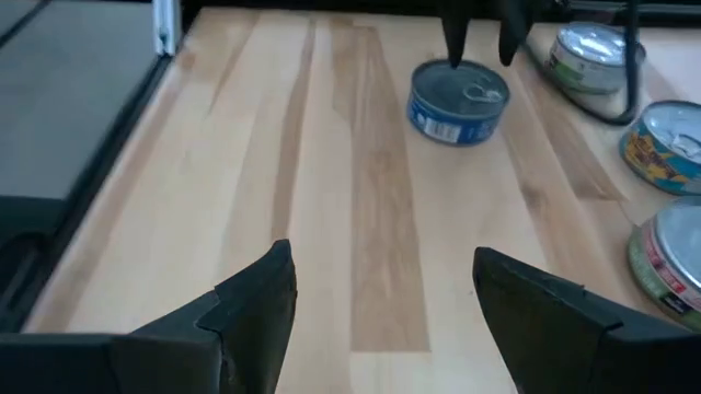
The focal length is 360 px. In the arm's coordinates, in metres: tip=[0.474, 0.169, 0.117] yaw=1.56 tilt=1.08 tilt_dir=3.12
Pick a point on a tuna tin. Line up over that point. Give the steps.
Tuna tin: pixel (665, 241)
Spot straight below the gripper: (370, 368)
Gap right in the picture ≈ 0.184 m
Gap up in the picture ≈ 0.067 m
Picture right, in the arm's axes = (cos(yaw), sin(yaw)) = (cos(1.56), sin(1.56)) = (0.011, 1.000)
Picture up, in the arm's axes = (-sin(yaw), cos(yaw)) = (-1.000, 0.011)
Move = gap right × picture right + gap up × picture up = 0.184 × (0.011, 1.000) + 0.067 × (-1.000, 0.011) = (-0.065, 0.185) m
Target = tip + move = (0.474, 0.169) + (-0.065, 0.185) = (0.409, 0.354) m
Distance to move = √((-0.065)² + 0.185²) = 0.196 m
Lined up before the move (within 0.02 m)? 0.196 ≥ 0.02, so no
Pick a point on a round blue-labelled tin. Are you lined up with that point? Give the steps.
Round blue-labelled tin: pixel (458, 97)
Spot straight below the gripper: (370, 368)
Gap right in the picture ≈ 0.077 m
Gap up in the picture ≈ 0.204 m
Picture right, in the arm's axes = (cos(yaw), sin(yaw)) = (cos(1.56), sin(1.56)) = (0.011, 1.000)
Picture up, in the arm's axes = (-sin(yaw), cos(yaw)) = (-1.000, 0.011)
Move = gap right × picture right + gap up × picture up = 0.077 × (0.011, 1.000) + 0.204 × (-1.000, 0.011) = (-0.203, 0.079) m
Target = tip + move = (0.474, 0.169) + (-0.203, 0.079) = (0.271, 0.248) m
Distance to move = √((-0.203)² + 0.079²) = 0.218 m
Lined up (within 0.02 m)? 0.218 ≥ 0.02, so no
